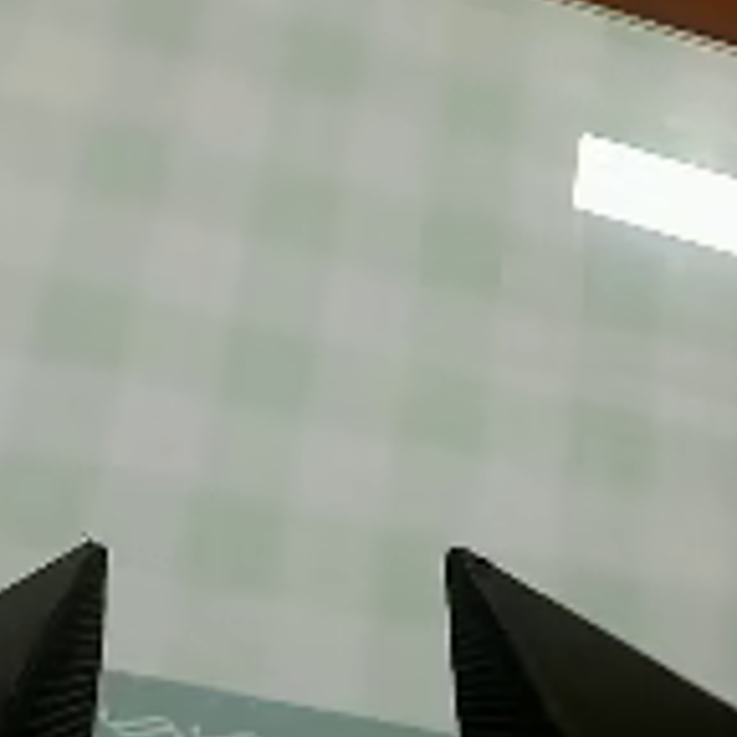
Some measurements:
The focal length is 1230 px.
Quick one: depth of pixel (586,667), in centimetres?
9.3

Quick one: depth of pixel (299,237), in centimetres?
52.8

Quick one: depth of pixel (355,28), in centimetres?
57.6

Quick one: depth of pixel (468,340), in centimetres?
53.2

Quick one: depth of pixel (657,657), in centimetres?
50.6

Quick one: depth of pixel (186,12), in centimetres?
55.4

